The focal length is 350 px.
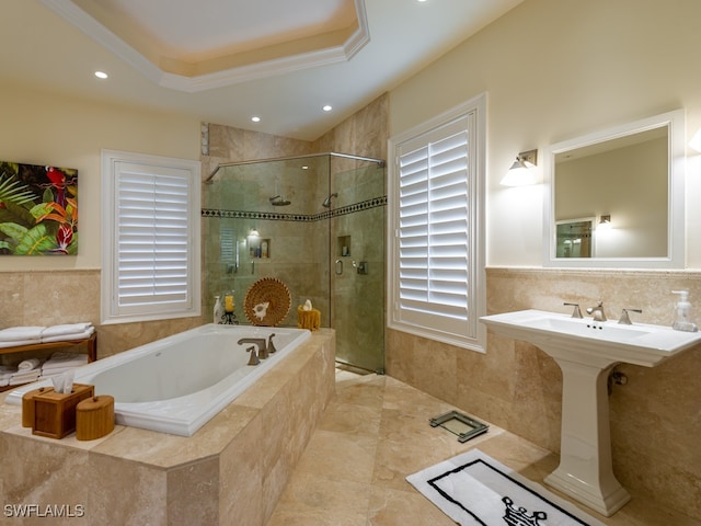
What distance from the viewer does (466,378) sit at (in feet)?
8.05

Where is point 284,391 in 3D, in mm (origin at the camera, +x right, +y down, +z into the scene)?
(-321, 623, 1673)

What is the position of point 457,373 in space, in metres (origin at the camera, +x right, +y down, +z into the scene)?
(0.78, 0.80, 2.52)

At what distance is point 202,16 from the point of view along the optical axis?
2400 millimetres

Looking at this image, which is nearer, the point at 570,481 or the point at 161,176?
the point at 570,481

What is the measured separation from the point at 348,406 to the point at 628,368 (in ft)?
5.67

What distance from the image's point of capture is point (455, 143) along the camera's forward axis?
8.23 feet

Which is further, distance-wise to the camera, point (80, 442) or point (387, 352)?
point (387, 352)

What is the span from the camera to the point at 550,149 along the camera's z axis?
1.96 meters

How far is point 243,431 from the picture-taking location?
4.12 feet

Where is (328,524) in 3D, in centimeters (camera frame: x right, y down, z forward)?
(-10, 111, 146)

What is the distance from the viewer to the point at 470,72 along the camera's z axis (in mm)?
2414

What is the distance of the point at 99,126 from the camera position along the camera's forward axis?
3191 millimetres

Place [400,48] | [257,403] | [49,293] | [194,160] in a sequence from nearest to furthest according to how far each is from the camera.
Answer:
[257,403], [400,48], [49,293], [194,160]

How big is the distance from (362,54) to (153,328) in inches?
122

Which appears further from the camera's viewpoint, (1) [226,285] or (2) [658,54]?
(1) [226,285]

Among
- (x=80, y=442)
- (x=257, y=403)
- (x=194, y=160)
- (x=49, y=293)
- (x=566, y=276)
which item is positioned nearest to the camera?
(x=80, y=442)

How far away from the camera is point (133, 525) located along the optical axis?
1067 millimetres

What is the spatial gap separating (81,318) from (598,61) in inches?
165

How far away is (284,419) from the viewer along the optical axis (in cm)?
166

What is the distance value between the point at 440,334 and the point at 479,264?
2.12 feet

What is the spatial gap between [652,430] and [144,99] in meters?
4.24

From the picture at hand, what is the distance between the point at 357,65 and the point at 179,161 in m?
2.07
